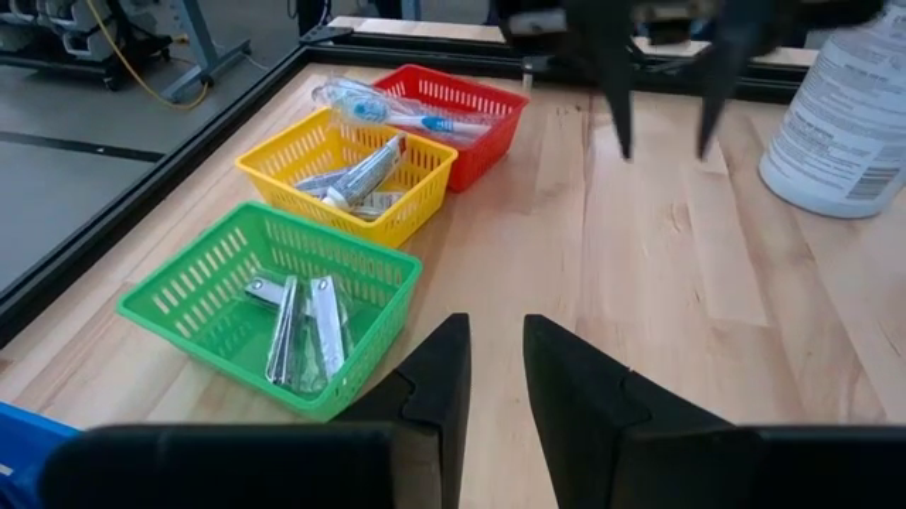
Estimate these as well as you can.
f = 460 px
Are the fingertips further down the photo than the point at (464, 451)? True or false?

False.

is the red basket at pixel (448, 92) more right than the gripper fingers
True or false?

false

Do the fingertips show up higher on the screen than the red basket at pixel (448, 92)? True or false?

False.

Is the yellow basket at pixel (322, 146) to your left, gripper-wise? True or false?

true

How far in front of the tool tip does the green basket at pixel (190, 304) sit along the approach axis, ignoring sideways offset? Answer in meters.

Roughly 0.181 meters.

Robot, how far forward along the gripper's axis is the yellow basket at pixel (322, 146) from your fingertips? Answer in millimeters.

347 millimeters forward.

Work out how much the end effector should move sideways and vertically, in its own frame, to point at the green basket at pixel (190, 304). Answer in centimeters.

Move the gripper 19.0 centimeters to the left and 7.9 centimeters down.

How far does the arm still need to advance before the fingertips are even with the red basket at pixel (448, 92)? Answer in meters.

About 0.423 meters, forward only.

